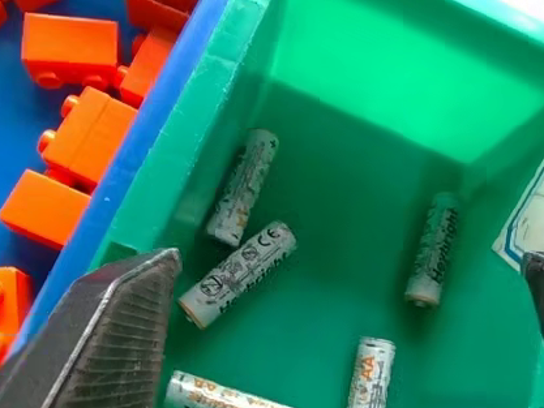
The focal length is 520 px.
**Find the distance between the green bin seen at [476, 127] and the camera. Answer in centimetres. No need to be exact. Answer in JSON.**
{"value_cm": 20}

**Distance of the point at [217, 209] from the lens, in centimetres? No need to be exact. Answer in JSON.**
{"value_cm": 19}

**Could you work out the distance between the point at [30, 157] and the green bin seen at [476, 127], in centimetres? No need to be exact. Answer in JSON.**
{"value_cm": 17}

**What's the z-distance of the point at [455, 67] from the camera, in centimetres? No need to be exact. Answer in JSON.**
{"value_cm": 18}

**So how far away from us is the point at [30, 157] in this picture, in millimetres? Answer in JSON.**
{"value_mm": 193}

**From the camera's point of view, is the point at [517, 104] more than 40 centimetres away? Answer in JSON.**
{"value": false}

